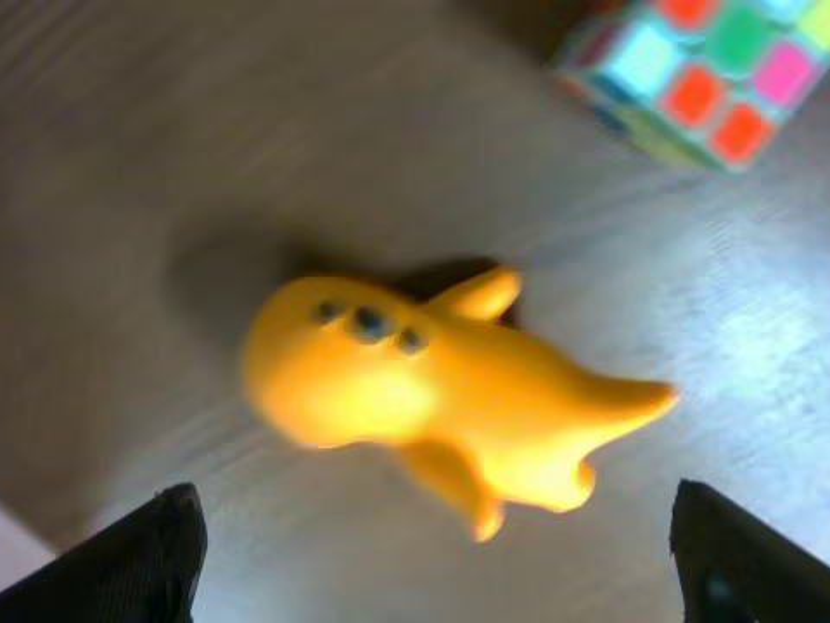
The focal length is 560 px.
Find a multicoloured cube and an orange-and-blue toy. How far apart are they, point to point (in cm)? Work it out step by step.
Multicoloured cube: pixel (692, 71), depth ≈ 16.3 cm
Orange-and-blue toy: pixel (377, 369), depth ≈ 17.8 cm
Difference in the image plane ≈ 12.8 cm
Depth difference = 17.8 − 16.3 = 1.5 cm
Total distance = √(difference in the image plane² + depth difference²) = √(12.8² + 1.5²) = 12.9 cm
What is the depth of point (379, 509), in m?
0.28
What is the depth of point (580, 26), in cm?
20.6
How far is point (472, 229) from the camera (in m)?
0.23
